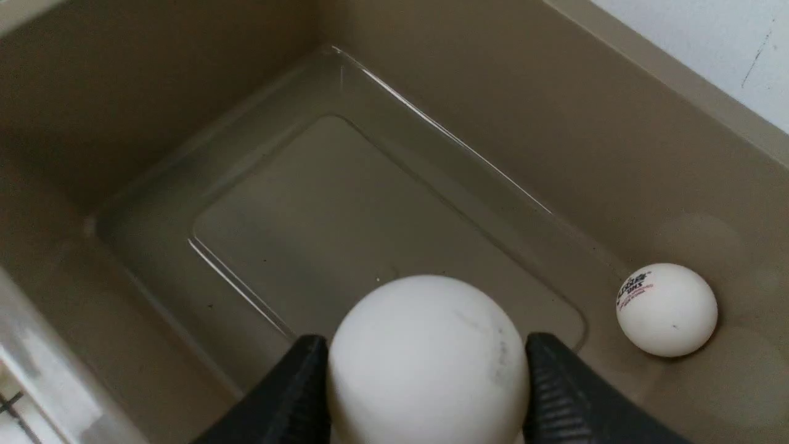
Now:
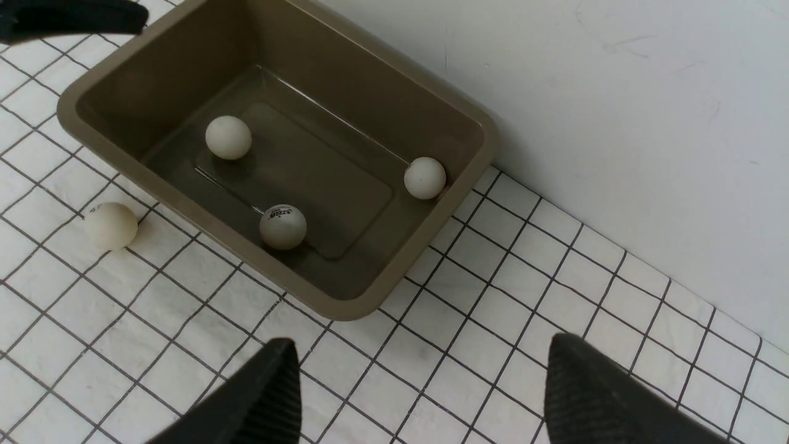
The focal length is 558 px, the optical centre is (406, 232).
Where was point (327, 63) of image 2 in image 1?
[475, 50]
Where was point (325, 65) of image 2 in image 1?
[469, 52]
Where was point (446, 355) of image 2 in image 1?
out of view
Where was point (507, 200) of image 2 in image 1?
out of view
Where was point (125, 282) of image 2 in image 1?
out of view
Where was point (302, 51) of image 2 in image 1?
[426, 23]
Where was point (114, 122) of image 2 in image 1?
[20, 140]
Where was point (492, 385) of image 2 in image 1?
out of view
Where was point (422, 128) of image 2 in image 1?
[673, 202]
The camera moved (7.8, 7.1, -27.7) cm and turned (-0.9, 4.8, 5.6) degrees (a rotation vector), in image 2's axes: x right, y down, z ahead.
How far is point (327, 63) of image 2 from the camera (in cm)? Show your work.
Same point in image 1: (475, 50)
Lens distortion: small
Without the rotation = (475, 50) rotated by (0.9, -4.8, -5.6) degrees = (410, 38)
Disparity in x = 410 − 327 = 83 px
Pixels from centre = 410 − 406 = 4 px
Depth = (focal length × move right − pixels from centre × move ahead) / disparity = (558 × 7.8 − 4 × (-27.7)) / 83 = (4352.4 − (-110.8)) / 83 = 4463.2 / 83 = 53.8 cm
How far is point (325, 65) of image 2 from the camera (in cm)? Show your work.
Same point in image 1: (469, 52)
Lens distortion: small
Without the rotation = (469, 52) rotated by (0.9, -4.8, -5.6) degrees = (404, 40)
Disparity in x = 404 − 325 = 79 px
Pixels from centre = 404 − 406 = -2 px
Depth = (focal length × move right − pixels from centre × move ahead) / disparity = (558 × 7.8 − (-2) × (-27.7)) / 79 = (4352.4 − 55.4) / 79 = 4297 / 79 = 54.4 cm
